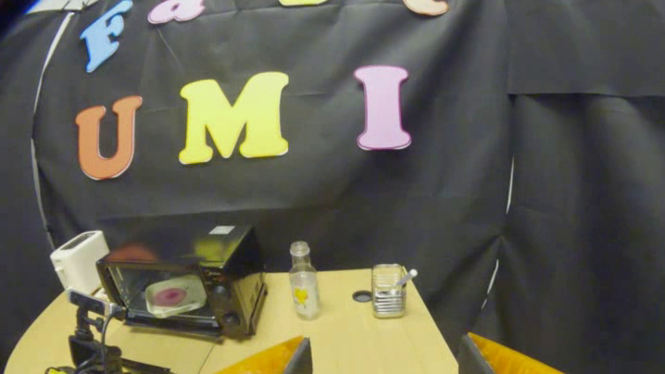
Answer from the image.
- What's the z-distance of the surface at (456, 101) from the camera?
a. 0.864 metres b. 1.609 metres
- a.
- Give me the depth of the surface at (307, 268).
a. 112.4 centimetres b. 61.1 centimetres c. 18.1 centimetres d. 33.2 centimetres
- b.
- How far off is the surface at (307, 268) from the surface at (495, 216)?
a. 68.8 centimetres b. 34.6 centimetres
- a.
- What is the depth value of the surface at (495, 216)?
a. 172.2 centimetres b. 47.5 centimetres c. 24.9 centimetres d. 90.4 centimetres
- d.
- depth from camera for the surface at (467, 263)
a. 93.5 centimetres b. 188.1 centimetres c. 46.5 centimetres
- a.
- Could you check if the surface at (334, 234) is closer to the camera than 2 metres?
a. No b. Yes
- b.
